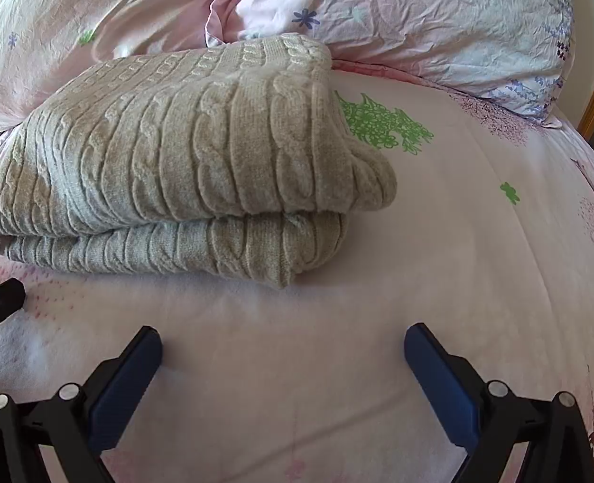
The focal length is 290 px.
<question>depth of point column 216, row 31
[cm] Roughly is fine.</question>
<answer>24 cm.</answer>
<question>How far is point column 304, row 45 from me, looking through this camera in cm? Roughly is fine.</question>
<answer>15 cm.</answer>
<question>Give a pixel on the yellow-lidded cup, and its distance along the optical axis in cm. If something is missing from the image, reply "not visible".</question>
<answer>not visible</answer>
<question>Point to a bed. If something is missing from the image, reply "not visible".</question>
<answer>column 452, row 271</answer>
